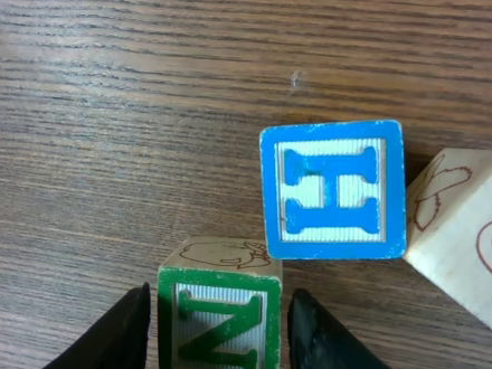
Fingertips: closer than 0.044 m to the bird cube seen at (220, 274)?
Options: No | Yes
Yes
